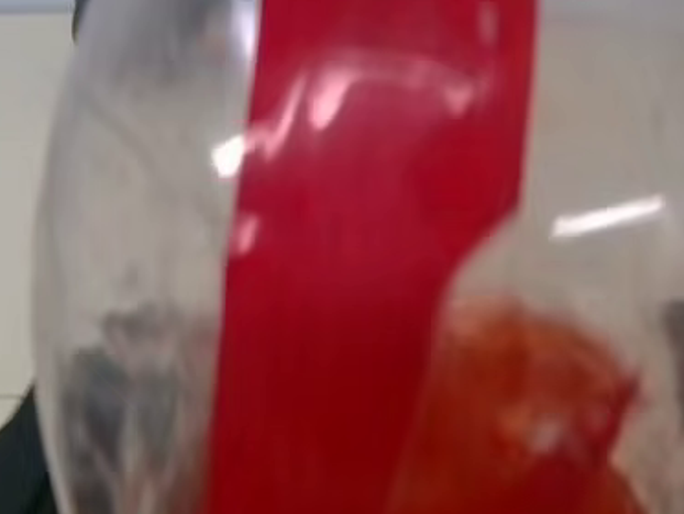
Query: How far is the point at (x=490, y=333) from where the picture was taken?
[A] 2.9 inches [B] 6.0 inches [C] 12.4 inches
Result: A
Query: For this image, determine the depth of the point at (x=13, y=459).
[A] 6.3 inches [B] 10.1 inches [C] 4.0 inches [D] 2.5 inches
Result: D
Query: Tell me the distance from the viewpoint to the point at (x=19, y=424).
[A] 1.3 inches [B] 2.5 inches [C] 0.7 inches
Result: B
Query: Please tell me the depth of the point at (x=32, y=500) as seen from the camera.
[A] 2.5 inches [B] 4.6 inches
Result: A
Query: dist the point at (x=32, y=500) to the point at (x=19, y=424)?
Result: 0.3 inches
